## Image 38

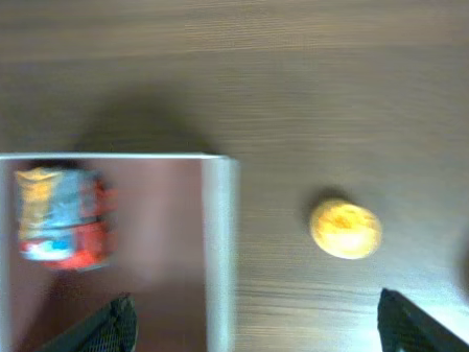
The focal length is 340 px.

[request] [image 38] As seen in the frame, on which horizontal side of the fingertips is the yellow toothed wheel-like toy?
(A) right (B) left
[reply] A
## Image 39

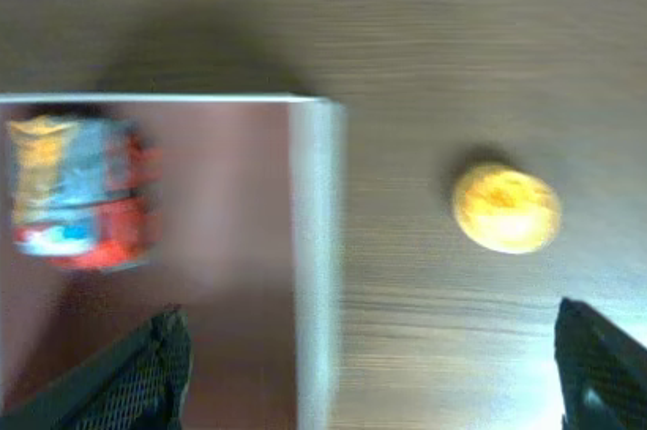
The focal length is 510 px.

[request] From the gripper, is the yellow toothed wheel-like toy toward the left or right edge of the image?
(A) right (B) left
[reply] A
